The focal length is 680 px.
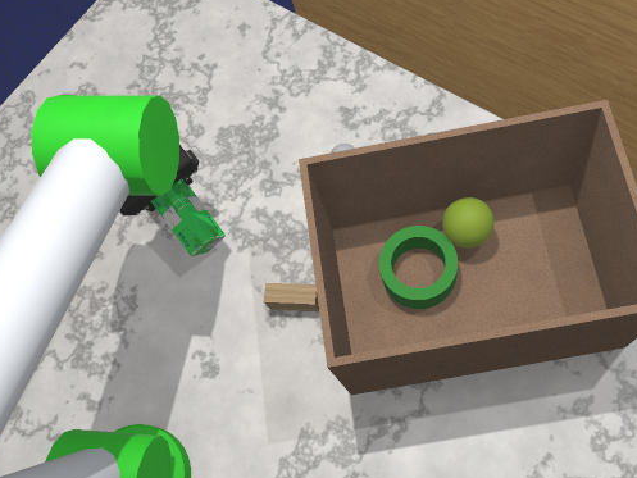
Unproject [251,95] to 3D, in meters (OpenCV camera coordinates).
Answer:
(-0.111, -0.241, 1.153)

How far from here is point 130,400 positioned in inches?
39.40

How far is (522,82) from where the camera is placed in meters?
1.49

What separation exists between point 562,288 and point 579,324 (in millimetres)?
232

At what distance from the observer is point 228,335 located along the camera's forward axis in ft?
3.32

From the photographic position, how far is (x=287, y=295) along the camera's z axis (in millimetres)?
972

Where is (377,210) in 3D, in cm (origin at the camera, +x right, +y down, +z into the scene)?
(8.7, -4.1, 99.8)

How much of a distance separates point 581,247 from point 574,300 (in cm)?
8.0

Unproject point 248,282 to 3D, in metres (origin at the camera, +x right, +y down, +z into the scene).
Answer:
(-0.106, 0.066, 1.035)

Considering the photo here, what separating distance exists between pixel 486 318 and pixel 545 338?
0.18 m

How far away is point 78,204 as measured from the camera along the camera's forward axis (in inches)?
26.34

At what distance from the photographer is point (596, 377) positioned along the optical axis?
903 mm

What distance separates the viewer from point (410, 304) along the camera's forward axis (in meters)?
0.96

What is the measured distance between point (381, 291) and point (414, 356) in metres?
0.24

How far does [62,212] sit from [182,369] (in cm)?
41.0

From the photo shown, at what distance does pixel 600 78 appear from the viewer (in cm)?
131.5

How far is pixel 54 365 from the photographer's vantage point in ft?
3.41
